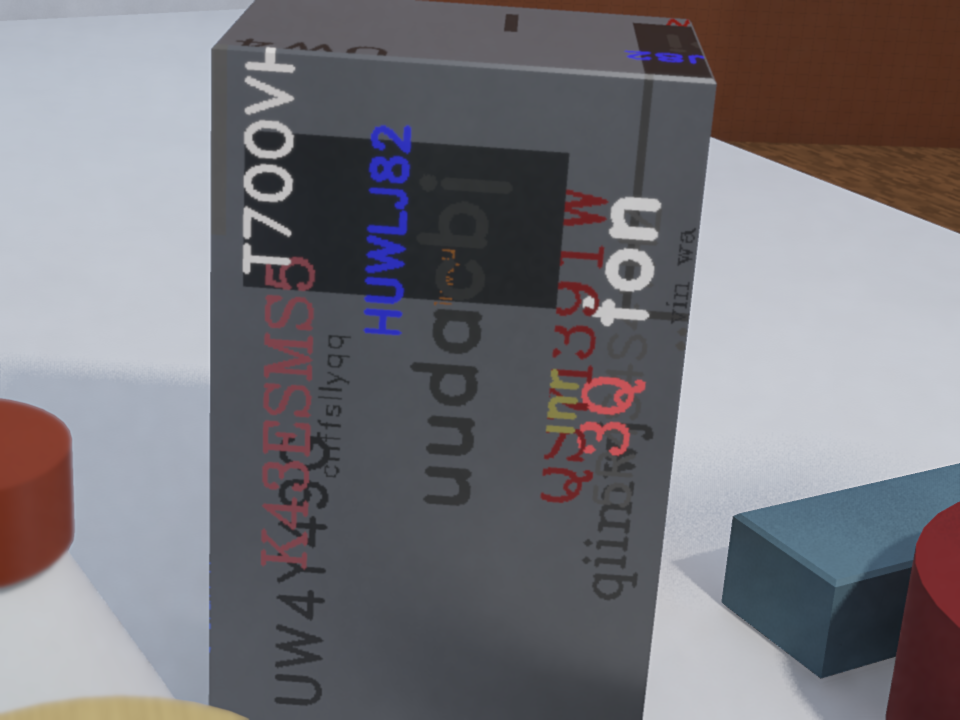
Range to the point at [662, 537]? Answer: 14.4 in
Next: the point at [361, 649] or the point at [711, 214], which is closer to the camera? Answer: the point at [361, 649]
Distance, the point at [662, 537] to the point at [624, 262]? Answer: 2.5 in
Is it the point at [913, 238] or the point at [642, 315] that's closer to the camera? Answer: the point at [642, 315]
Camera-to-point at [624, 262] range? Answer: 13.5 in
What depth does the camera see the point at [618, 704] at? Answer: 15.1 in
